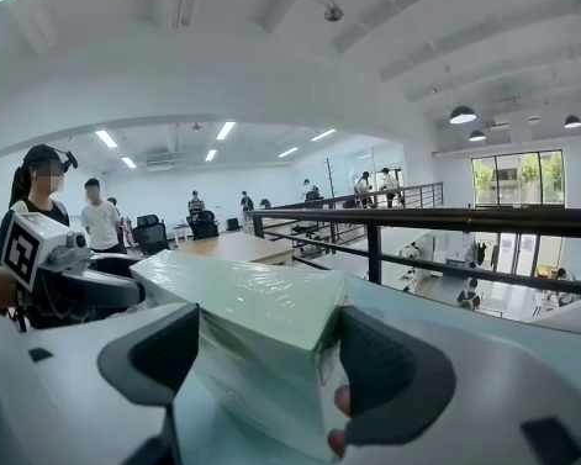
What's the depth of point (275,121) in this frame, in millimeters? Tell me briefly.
Measured from the camera, point (275,121) is 2280 mm away.
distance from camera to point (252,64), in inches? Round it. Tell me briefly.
The camera is separated from point (252,64) by 73 in.
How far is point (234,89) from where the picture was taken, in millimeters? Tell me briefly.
The z-distance from the camera to point (234,89) is 1795 mm.
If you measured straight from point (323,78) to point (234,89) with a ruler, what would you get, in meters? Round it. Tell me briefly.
Measured point to point, point (323,78) and point (234,89) are 1.71 m apart.
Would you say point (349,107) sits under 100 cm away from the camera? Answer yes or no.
no
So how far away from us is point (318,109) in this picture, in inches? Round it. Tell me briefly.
The z-distance from the camera to point (318,109) is 100 in.
